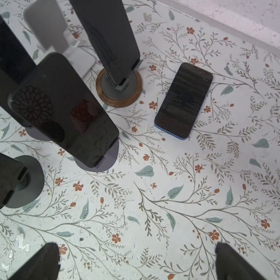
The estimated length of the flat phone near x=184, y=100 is 6 in.
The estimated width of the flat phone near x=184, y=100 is 3 in.
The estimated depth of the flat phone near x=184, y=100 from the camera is 14 in.
